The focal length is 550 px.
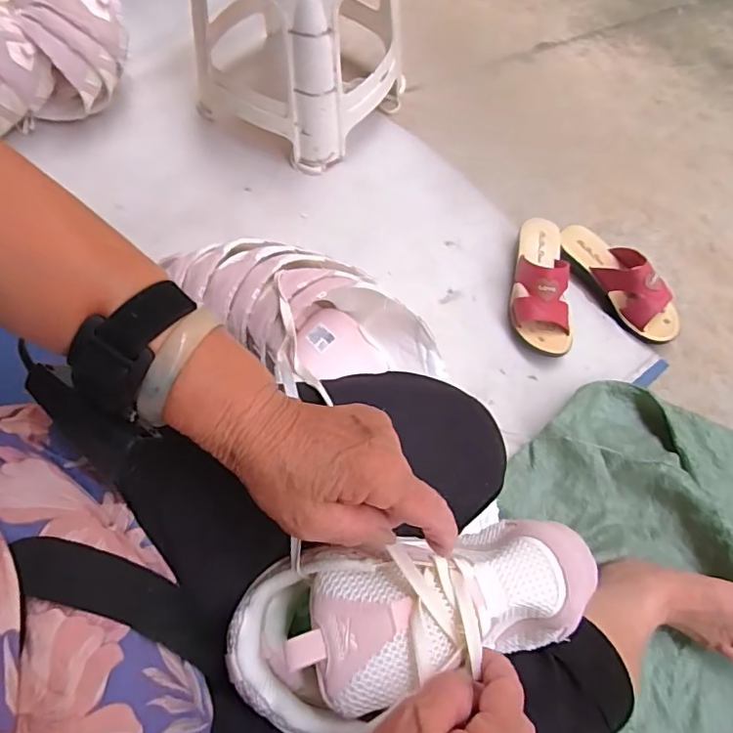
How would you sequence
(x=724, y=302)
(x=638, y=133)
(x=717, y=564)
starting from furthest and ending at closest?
(x=638, y=133) → (x=724, y=302) → (x=717, y=564)

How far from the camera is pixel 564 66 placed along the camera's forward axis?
1037 mm

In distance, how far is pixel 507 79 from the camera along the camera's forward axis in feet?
3.375

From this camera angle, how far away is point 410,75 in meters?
1.031

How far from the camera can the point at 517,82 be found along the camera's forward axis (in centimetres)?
102.4

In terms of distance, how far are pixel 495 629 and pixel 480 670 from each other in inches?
1.30

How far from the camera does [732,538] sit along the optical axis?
25.56 inches

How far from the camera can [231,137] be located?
37.66 inches

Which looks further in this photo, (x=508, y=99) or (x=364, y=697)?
(x=508, y=99)

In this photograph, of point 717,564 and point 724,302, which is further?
point 724,302

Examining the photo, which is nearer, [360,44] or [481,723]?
[481,723]

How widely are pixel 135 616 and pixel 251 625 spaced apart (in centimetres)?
7.6

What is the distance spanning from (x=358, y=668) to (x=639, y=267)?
27.79 inches

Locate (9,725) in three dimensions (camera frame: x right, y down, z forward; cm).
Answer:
(-12.9, 12.9, 19.6)

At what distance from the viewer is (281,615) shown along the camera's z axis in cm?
34.9

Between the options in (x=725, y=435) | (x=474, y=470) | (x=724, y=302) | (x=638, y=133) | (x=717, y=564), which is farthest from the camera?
(x=638, y=133)

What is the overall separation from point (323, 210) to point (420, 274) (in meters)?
0.196

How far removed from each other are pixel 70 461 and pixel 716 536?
2.311ft

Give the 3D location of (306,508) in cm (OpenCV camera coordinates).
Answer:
(-2.8, 6.7, 25.7)

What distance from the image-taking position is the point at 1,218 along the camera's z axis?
9.34 inches

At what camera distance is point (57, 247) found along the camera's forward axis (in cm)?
24.6

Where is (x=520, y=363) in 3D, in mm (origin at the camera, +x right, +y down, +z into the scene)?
(226, -5, 799)

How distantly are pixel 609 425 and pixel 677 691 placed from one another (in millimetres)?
324
